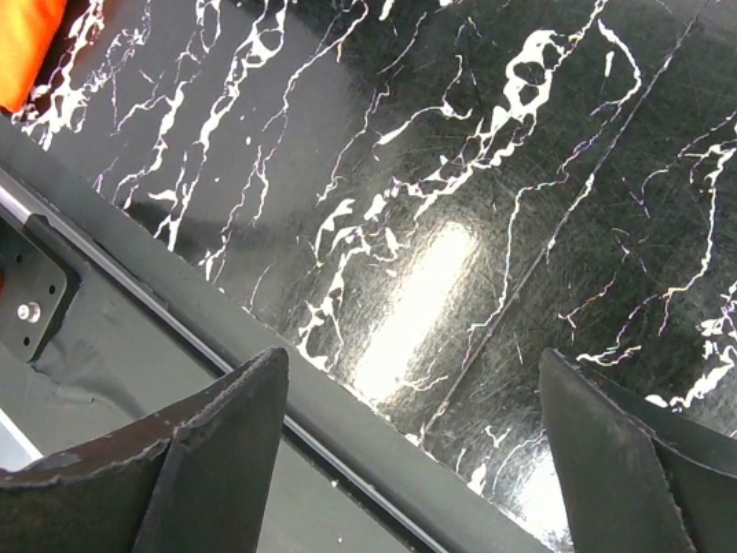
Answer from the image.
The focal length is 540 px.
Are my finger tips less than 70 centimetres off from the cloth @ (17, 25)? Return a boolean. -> True
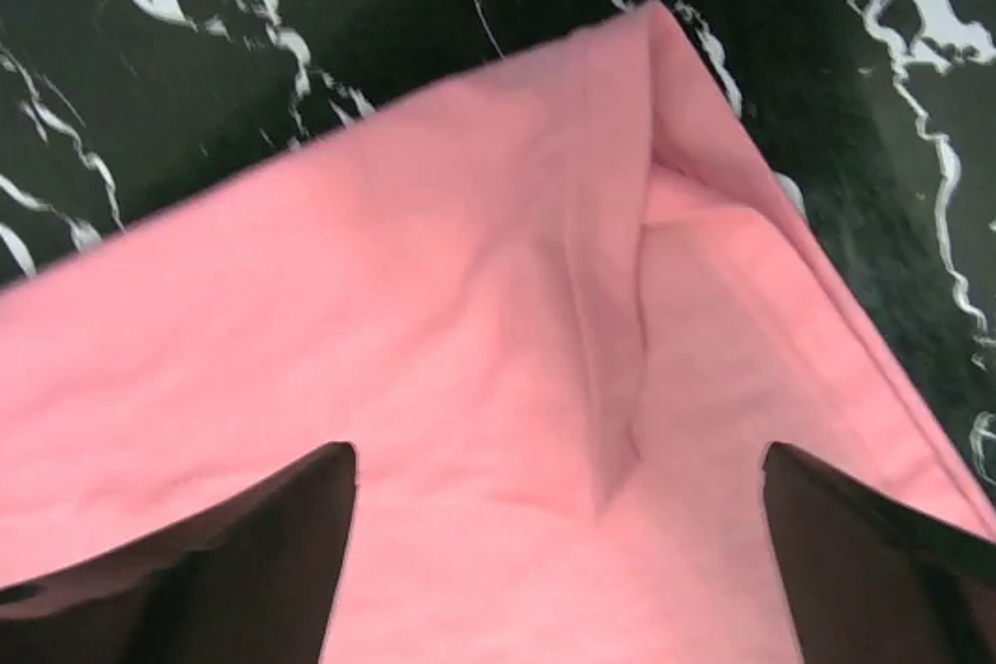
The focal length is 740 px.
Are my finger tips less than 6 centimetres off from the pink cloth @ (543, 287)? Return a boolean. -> False
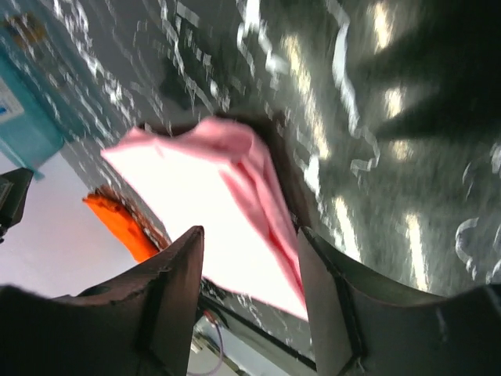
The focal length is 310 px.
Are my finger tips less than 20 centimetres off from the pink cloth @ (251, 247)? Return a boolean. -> True
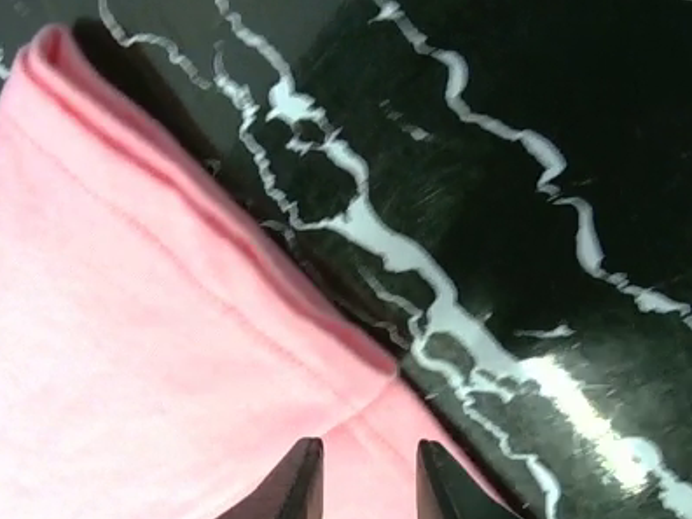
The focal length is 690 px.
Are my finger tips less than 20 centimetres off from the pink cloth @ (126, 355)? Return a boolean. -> True
